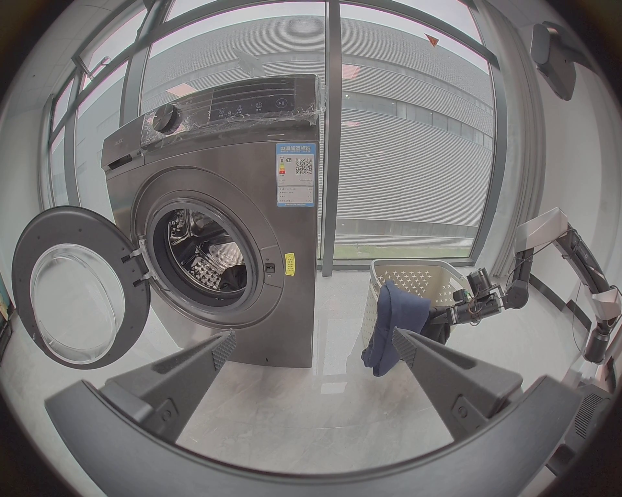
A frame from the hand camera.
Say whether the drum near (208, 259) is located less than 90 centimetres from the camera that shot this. Yep
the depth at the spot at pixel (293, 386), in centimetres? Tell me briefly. The distance between the lens and the spot at pixel (293, 386) is 49.3 centimetres.
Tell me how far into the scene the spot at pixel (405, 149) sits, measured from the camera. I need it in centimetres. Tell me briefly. From the viewpoint of this photo, the spot at pixel (405, 149) is 91.1 centimetres away.
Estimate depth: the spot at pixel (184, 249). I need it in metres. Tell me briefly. The z-distance from the camera to the spot at pixel (184, 249) is 0.559 metres.
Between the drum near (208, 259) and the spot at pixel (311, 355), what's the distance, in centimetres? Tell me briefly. The drum near (208, 259) and the spot at pixel (311, 355) sit about 56.5 centimetres from each other.
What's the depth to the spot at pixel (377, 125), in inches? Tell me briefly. The distance between the lens and the spot at pixel (377, 125) is 33.3 inches.
